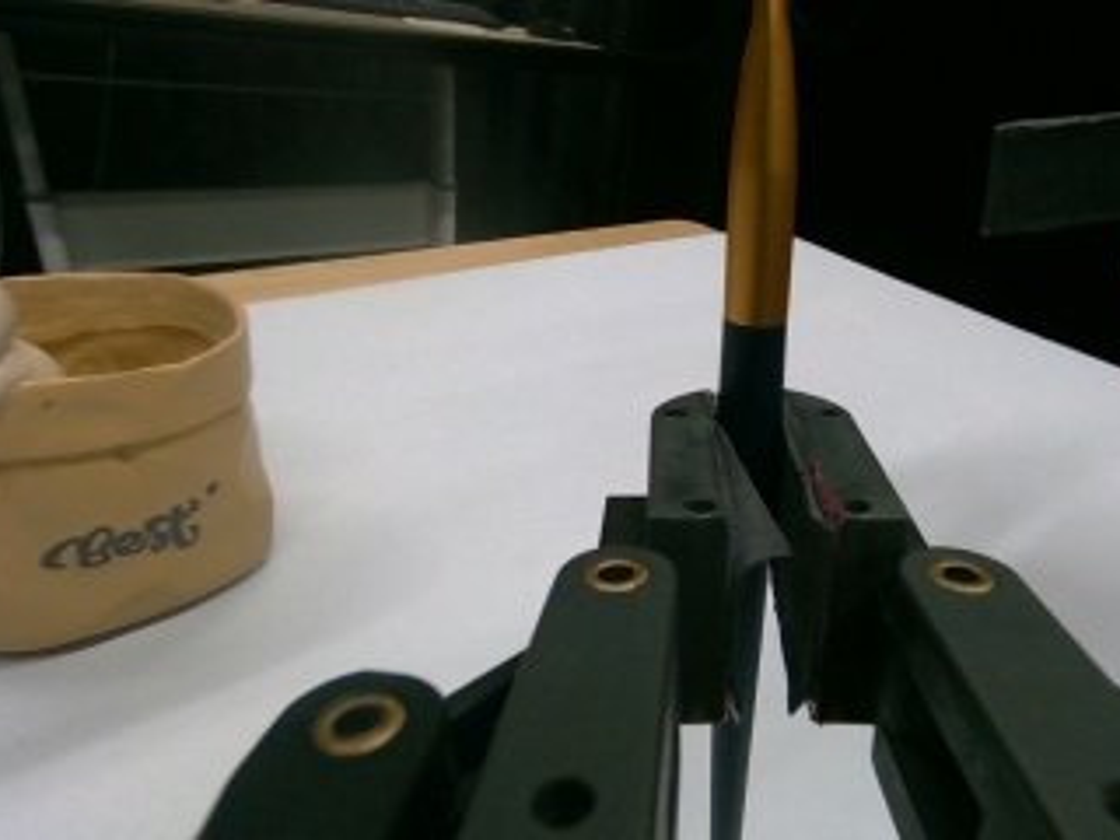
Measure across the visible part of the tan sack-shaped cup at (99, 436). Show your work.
Real size ≈ 9.9 cm
Opposite edges: (99, 274), (99, 635)
Apparent size = 635 - 274 = 361 px
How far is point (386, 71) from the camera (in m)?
1.596
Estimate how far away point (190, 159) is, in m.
1.434
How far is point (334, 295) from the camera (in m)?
0.411
